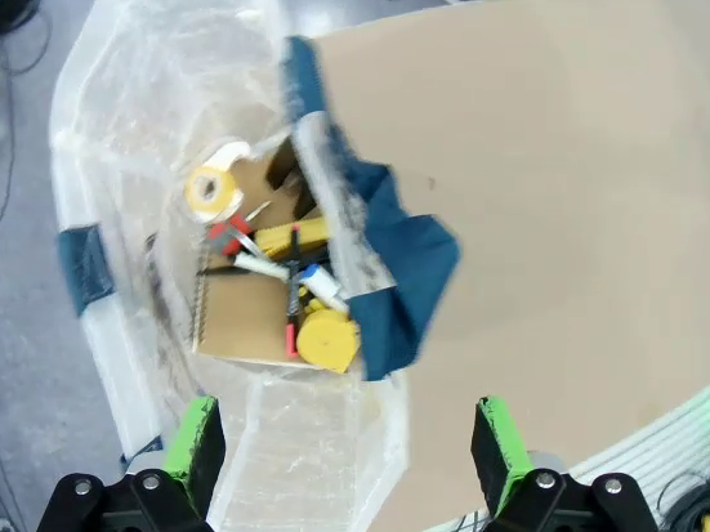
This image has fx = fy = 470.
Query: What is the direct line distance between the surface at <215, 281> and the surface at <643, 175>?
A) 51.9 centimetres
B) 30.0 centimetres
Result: A
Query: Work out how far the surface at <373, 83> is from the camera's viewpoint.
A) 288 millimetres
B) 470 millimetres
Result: B
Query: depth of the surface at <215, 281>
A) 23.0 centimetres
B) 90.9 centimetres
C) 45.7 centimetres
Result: C
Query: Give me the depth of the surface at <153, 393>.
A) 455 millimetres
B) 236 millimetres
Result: B
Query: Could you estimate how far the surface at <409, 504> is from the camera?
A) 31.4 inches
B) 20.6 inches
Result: B
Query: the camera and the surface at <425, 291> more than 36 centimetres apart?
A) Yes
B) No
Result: B
